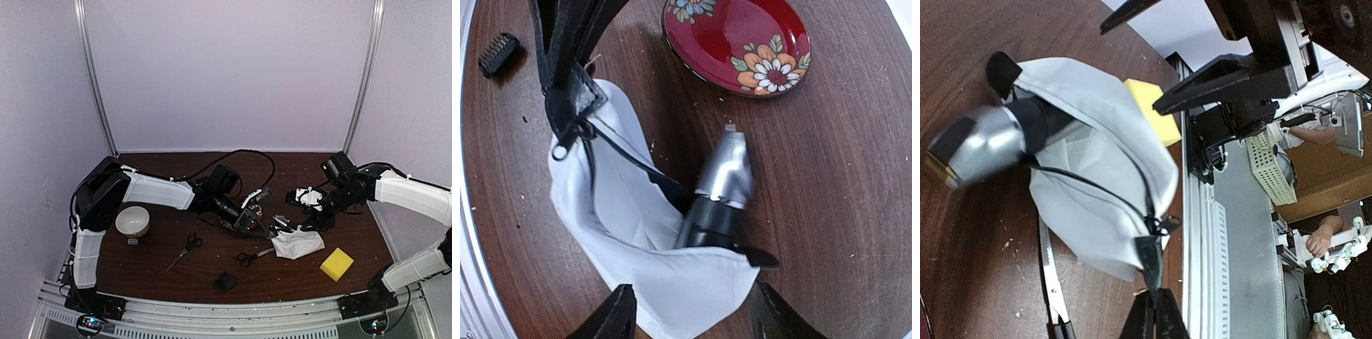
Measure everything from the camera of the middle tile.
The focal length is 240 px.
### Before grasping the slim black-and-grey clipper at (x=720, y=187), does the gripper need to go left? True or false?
false

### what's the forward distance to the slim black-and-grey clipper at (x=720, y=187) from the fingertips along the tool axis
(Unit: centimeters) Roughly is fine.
8 centimeters along the approach axis.

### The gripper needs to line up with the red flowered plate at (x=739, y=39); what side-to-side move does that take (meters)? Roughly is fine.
My estimate is 0.05 meters to the right.

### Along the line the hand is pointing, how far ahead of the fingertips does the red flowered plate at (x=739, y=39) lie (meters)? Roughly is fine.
Around 0.19 meters to go.

